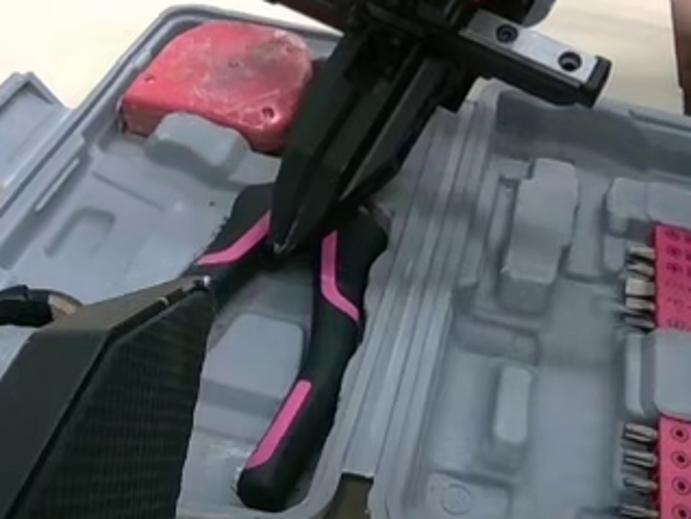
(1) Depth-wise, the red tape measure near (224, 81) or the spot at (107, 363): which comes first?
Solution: spot at (107, 363)
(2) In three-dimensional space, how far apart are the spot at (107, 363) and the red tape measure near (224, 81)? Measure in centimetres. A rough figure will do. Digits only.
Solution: 24
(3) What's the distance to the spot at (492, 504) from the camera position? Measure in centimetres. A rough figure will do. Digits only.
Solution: 21
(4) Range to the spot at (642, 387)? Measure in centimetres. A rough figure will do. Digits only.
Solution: 22
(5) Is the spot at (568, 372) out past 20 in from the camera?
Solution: no
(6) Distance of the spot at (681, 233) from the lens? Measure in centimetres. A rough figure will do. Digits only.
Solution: 27
